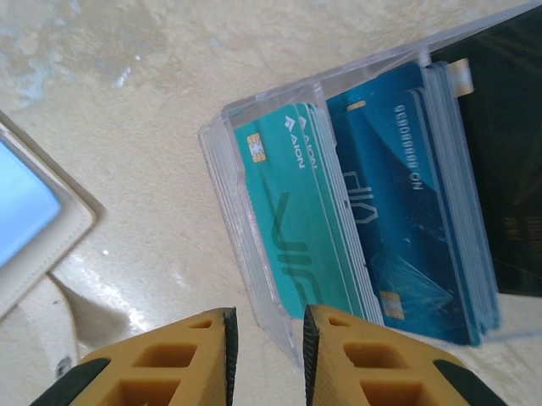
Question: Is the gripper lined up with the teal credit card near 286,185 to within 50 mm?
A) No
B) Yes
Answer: B

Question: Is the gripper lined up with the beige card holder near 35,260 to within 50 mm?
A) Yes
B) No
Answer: B

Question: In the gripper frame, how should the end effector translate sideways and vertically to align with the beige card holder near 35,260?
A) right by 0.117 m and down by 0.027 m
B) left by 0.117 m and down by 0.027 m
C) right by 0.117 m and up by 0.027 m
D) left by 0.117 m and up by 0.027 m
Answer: B

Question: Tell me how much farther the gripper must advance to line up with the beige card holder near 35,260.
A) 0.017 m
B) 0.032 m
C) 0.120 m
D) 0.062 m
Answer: D

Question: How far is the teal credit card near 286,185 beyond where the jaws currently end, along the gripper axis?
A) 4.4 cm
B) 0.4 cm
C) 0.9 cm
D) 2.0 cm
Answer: A

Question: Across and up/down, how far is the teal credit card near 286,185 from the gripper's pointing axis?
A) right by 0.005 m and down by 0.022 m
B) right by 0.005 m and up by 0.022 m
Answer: B

